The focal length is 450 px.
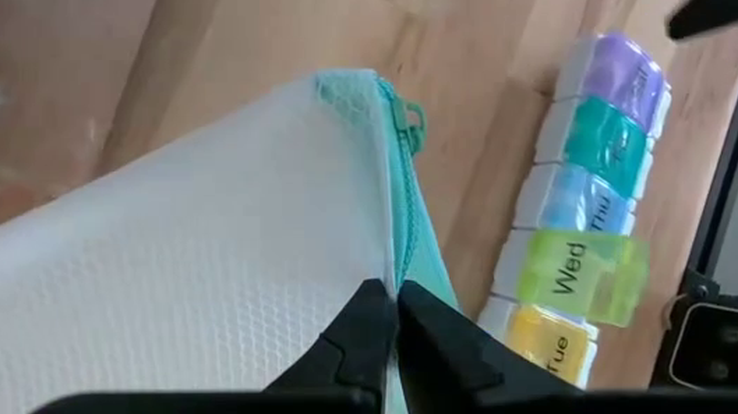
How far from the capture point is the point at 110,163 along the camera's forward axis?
0.174 metres

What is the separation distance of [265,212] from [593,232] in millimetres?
145

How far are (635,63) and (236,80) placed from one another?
18.1 centimetres

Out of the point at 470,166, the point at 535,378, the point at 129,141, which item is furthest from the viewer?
the point at 470,166

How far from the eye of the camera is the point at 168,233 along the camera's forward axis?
18.1 centimetres

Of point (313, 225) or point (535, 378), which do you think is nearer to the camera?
point (535, 378)

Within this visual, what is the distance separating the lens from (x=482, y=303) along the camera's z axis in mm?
220

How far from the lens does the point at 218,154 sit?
0.188 metres

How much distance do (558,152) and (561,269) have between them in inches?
2.12

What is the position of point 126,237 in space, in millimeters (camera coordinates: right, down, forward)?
(-97, 12, 176)

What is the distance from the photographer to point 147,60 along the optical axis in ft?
0.592

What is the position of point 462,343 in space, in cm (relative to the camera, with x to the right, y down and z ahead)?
(1.5, 2.2, 7.2)

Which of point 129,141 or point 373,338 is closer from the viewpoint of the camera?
point 373,338

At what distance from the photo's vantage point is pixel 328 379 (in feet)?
0.196

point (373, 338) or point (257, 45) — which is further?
point (257, 45)

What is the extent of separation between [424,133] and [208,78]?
9.8cm

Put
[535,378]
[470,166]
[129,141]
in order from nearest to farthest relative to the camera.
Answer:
1. [535,378]
2. [129,141]
3. [470,166]

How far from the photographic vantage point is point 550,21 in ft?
0.796

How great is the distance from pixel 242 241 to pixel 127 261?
0.148 feet

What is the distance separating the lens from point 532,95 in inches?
9.29

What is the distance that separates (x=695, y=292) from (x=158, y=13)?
0.304 metres

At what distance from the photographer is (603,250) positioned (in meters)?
0.201

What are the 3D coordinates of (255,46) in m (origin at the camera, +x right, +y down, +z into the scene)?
(-0.049, -0.069, 0.195)
